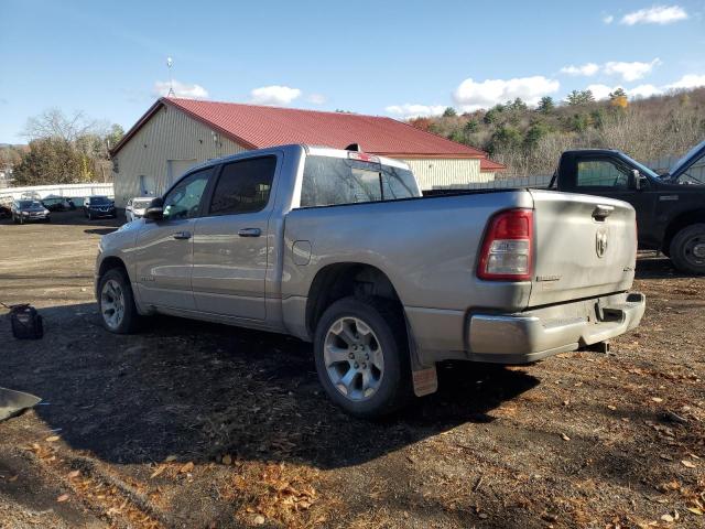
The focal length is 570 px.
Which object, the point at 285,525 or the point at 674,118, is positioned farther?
the point at 674,118

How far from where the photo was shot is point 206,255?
16.3 feet

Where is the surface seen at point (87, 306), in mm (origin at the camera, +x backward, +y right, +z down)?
(-8219, -3840, 615)

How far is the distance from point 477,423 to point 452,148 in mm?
30850

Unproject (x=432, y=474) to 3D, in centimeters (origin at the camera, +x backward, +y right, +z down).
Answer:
(-312, 44, 115)

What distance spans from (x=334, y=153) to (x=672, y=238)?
6.77m

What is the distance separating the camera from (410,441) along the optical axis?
352cm

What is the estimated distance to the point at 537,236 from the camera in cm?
310

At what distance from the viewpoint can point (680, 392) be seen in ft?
13.6

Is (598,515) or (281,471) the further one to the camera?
(281,471)

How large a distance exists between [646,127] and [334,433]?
41353 millimetres

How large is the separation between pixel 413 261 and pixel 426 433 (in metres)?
1.13

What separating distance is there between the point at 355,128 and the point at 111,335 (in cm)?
2709

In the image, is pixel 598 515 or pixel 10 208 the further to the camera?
pixel 10 208

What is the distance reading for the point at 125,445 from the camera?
3602mm

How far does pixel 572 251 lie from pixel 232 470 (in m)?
2.34

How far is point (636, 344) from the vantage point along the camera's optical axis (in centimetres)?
545

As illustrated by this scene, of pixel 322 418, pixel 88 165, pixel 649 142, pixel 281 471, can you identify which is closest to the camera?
pixel 281 471

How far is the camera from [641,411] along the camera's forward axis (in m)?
3.85

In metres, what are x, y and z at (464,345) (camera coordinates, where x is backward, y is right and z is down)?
(-3.23, 0.64, 0.46)

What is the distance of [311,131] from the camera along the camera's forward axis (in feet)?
95.3

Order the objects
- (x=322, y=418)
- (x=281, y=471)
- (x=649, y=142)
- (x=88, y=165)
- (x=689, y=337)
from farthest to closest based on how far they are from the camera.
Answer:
(x=88, y=165), (x=649, y=142), (x=689, y=337), (x=322, y=418), (x=281, y=471)

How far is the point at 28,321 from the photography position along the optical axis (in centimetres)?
632
